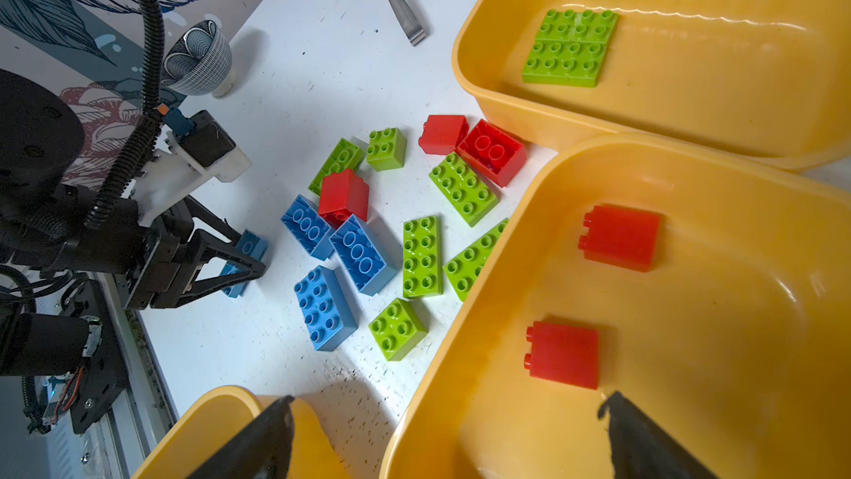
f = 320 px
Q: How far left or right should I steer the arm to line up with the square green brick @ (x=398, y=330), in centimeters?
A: Best guess: 3.8 centimeters left.
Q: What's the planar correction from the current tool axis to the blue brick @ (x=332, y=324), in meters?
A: It's 0.096 meters left and 0.095 meters down.
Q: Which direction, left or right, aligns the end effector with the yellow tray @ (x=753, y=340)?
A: Right for the yellow tray @ (x=753, y=340).
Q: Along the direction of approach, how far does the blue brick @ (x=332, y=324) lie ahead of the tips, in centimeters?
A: 14.1 centimeters in the pointing direction.
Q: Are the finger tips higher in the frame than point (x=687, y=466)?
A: Yes.
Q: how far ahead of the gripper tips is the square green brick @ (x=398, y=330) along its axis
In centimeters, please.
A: That'd be 12.0 centimeters.
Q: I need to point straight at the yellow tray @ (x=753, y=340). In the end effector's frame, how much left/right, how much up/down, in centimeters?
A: You'd move 16.8 centimeters right and 4.2 centimeters down.
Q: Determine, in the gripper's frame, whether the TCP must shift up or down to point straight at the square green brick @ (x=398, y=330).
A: The gripper should go down.
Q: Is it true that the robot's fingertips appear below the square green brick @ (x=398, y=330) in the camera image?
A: Yes.
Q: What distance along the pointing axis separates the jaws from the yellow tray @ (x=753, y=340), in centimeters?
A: 6.8 centimeters in the pointing direction.
